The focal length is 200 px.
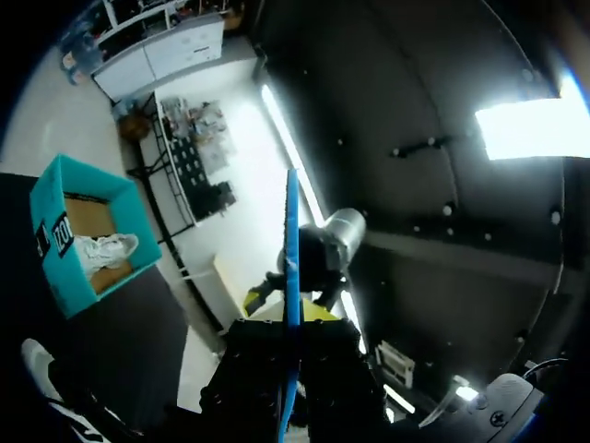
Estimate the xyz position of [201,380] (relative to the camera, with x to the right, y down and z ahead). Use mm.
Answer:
(-1050, 1724, 1475)

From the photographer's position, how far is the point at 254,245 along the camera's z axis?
313.6cm

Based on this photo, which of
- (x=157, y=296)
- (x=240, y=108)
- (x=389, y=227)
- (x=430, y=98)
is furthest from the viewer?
(x=240, y=108)

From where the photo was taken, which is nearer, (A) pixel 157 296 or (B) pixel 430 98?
(A) pixel 157 296

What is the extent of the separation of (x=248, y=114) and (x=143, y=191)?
222.9 cm

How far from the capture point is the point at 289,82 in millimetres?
2814

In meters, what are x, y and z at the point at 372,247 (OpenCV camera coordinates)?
(1.453, 0.399, 3.437)

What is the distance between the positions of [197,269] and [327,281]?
3124 millimetres

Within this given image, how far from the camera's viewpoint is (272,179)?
3.173m

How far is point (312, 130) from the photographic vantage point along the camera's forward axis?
10.176ft

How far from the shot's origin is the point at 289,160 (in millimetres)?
3273

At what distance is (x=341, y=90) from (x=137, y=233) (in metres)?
2.996

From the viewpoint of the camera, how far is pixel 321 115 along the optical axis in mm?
3039

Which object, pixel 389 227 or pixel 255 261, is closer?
pixel 389 227

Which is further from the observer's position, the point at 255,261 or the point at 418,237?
the point at 255,261

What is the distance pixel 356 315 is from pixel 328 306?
3.695 metres

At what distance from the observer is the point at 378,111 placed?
2008mm

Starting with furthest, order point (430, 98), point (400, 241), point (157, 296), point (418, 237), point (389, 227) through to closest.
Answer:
point (389, 227) → point (400, 241) → point (418, 237) → point (430, 98) → point (157, 296)

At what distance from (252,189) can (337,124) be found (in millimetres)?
1766

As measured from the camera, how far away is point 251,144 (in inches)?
119.15

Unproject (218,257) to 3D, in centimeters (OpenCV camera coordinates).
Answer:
(-120.6, 49.7, 289.2)

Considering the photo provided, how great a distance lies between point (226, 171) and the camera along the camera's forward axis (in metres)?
2.897

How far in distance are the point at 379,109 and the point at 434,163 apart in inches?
38.36
